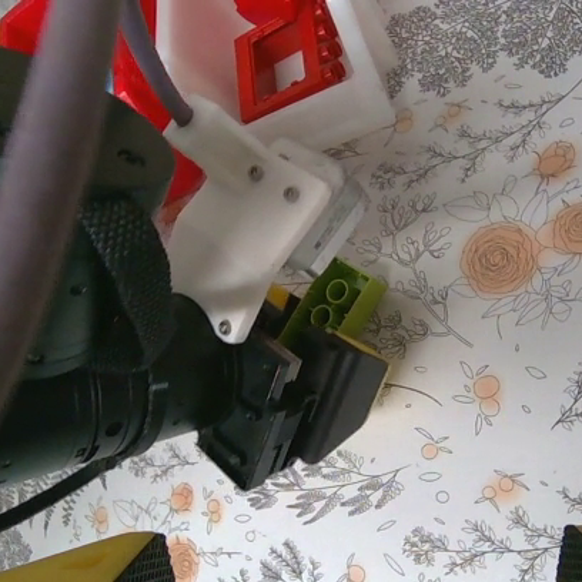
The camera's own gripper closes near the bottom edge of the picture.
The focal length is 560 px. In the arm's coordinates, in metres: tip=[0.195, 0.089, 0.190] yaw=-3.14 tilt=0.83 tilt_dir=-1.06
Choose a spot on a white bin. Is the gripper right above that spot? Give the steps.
White bin: at (354, 57)
Where the gripper would land: (550, 511)
Error right in the picture ≈ -0.062 m
Error up in the picture ≈ 0.220 m
Picture right, in the arm's axes = (cos(yaw), sin(yaw)) = (cos(-3.14), sin(-3.14)) = (-1.000, -0.002)
Picture up, in the arm's axes = (-sin(yaw), cos(yaw)) = (0.002, -1.000)
Move = error right · picture right + error up · picture up = -0.062 · (-1.000, -0.002) + 0.220 · (0.002, -1.000) = (0.062, -0.220) m
New position = tip + move = (0.195, 0.089) + (0.062, -0.220) = (0.257, -0.131) m
Length of the move = √(0.062² + (-0.220)²) = 0.229 m
Lined up (within 0.02 m)? 0.229 ≥ 0.02, so no
